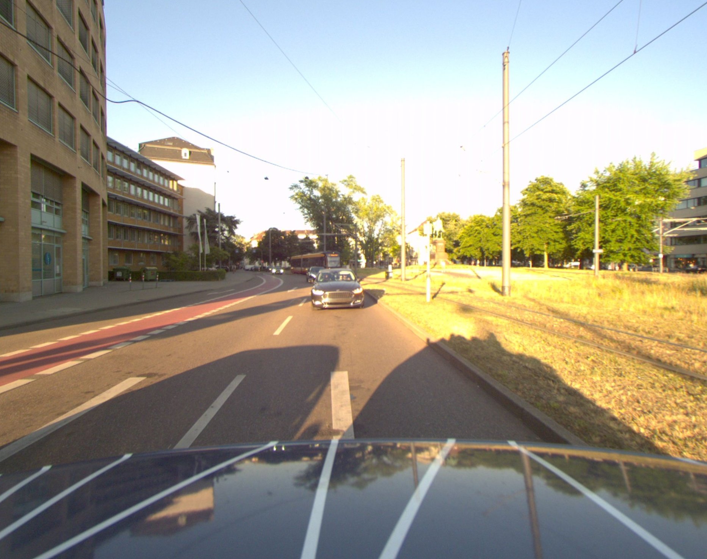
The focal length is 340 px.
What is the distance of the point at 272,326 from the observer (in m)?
9.65

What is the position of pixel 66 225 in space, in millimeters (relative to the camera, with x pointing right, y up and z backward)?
(-16774, 3146, -19010)

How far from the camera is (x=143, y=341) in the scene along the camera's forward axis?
7.97 meters

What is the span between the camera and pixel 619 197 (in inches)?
1819

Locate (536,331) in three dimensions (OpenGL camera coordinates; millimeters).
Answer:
(4521, -1269, -8908)

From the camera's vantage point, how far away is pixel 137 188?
4441 centimetres

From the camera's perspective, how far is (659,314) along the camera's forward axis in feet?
35.2

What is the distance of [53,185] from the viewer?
17874mm

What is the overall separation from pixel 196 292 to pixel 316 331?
17068 mm

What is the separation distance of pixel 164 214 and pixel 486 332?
55.7 m

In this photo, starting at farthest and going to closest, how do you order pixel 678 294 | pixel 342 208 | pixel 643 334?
pixel 342 208 > pixel 678 294 > pixel 643 334

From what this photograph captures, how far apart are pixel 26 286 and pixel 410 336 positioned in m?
17.3

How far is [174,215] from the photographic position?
178 feet

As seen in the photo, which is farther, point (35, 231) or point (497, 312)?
point (35, 231)

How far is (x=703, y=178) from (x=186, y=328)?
104 metres

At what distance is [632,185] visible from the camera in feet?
159

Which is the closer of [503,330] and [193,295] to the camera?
[503,330]

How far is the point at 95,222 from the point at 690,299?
3385 cm

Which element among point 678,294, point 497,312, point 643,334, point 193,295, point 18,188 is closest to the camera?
point 643,334

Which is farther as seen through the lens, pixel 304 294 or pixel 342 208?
pixel 342 208

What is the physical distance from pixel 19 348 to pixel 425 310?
10.9m

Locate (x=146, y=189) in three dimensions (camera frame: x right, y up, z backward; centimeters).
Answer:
(-2965, 1284, -4706)

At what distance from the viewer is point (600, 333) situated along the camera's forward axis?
28.0 ft
